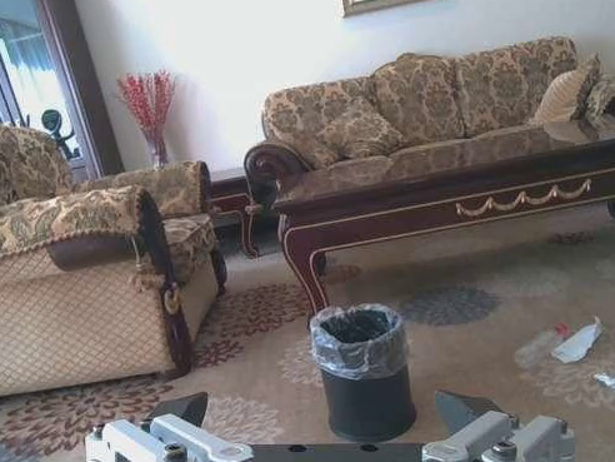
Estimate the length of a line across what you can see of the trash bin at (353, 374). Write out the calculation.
True size ≈ 20.2 cm
Opposite edges: (322, 379), (406, 367)
Size in pixels = √((406 - 322)² + (379 - 367)²) = 85 px
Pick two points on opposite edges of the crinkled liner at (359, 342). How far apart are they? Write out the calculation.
True size ≈ 21.7 cm
Opposite edges: (313, 346), (405, 339)
Size in pixels = √((405 - 313)² + (346 - 339)²) = 92 px
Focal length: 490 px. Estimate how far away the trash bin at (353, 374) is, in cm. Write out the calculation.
Depth = focal length × true size / size in pixels = 490 × 20.2 / 85 = 116.4 cm
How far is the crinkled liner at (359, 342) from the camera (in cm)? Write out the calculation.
Depth = focal length × true size / size in pixels = 490 × 21.7 / 92 = 115.6 cm
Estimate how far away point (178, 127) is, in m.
3.642
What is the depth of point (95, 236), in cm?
138.9
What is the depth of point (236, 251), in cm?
336.7
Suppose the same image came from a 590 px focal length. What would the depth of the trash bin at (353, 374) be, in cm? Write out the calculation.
Depth = focal length × true size / size in pixels = 590 × 20.2 / 85 = 140.2 cm
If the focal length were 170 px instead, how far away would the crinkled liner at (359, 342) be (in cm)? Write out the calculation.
Depth = focal length × true size / size in pixels = 170 × 21.7 / 92 = 40.1 cm
